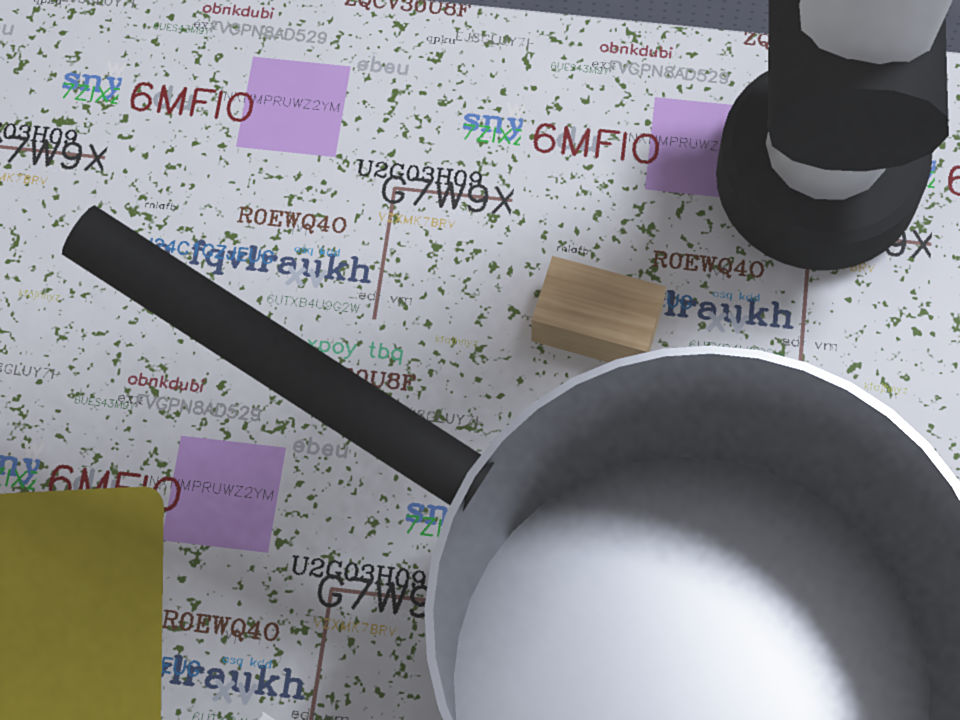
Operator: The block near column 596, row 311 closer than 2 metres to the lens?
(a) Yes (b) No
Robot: (a)
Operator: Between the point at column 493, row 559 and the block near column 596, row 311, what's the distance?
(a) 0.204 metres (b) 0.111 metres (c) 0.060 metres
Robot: (b)
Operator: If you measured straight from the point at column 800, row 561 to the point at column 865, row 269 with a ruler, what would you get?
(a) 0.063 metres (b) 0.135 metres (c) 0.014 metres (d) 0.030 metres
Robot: (b)
